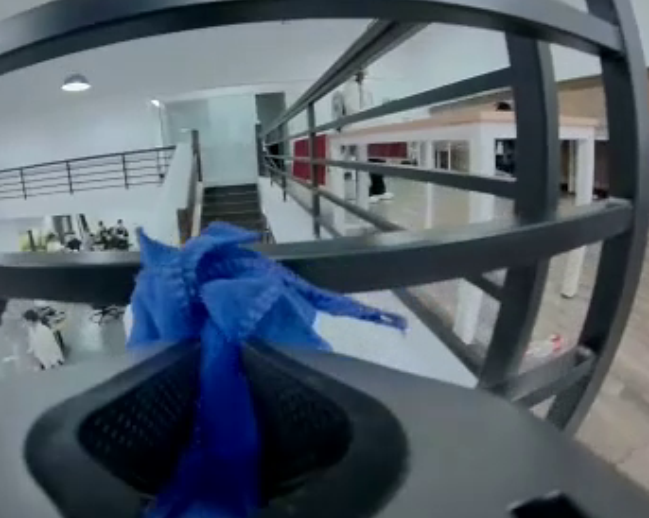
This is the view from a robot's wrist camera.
From where the picture was taken, the spot at pixel (216, 131) is about 6.76m away.
The z-distance from the camera to the spot at pixel (133, 97) is 4.79m.
The picture puts the spot at pixel (99, 339) at a depth of 4.58m.
The estimated distance from the spot at pixel (209, 220) to the spot at pixel (239, 69) is 3.30m.
